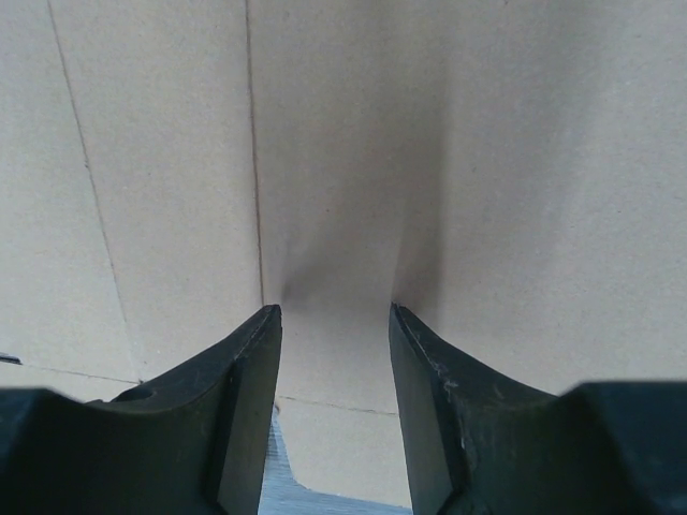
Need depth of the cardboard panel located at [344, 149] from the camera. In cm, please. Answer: 12.9 cm
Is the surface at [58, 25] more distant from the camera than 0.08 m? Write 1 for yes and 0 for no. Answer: 1
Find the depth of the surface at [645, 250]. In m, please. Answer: 0.127 m
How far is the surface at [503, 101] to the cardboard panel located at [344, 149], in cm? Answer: 4.7 cm
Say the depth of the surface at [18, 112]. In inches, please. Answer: 5.6 in
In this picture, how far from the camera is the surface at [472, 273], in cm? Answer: 14.0 cm
